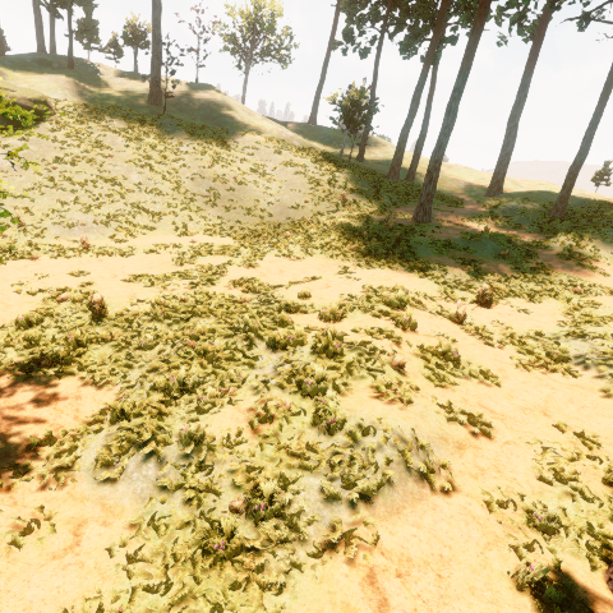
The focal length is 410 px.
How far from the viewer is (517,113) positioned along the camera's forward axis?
3596 centimetres

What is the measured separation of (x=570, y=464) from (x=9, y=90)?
35.0m

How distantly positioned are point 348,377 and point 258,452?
276 centimetres

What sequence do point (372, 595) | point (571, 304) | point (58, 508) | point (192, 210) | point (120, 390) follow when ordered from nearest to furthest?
point (372, 595), point (58, 508), point (120, 390), point (571, 304), point (192, 210)

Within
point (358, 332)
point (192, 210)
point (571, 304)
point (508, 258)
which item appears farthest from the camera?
point (192, 210)

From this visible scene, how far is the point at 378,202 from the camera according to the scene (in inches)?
1171

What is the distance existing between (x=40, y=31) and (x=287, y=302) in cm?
5354

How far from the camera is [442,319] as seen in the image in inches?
530

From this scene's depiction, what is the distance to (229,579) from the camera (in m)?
4.98

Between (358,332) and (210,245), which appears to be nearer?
(358,332)

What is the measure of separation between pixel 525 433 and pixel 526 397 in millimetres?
1587

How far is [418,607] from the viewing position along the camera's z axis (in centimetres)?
473

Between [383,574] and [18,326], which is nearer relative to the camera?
[383,574]

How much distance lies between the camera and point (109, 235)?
21779 mm

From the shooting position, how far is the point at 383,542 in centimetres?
547

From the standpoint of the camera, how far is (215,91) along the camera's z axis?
44.1m

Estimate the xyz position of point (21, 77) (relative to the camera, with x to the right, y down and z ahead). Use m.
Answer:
(-23.27, -18.50, 33.12)

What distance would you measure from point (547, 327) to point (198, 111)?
36549 millimetres

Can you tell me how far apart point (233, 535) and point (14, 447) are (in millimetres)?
5020

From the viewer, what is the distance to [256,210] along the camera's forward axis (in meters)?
27.0

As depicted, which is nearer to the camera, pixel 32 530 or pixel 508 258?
pixel 32 530

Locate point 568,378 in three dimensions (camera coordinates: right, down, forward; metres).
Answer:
(6.70, 1.91, 11.02)

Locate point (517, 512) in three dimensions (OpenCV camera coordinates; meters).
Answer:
(3.26, 3.23, 6.38)
